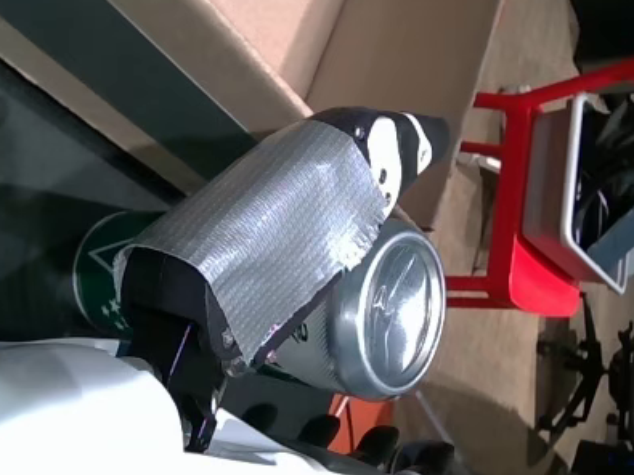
Of the two, the red chair at pixel [546, 284] and the point at [161, 95], which is closest to the camera?
It looks like the point at [161, 95] is nearer.
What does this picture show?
A robotic gripper wrapped in silver tape is beside a metal drink can, with a cardboard box and red furniture holding a bin in the background.
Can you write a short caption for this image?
A taped gripper and a drink can near a cardboard box.
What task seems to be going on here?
The gripper seems to be handling a drink can.
